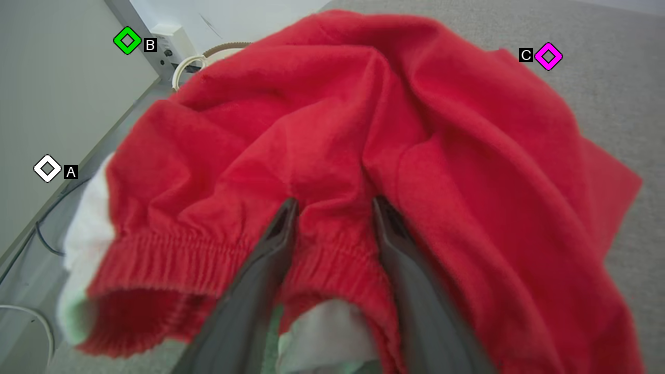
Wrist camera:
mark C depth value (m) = 0.145
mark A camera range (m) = 0.482
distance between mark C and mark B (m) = 0.764
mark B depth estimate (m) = 0.558
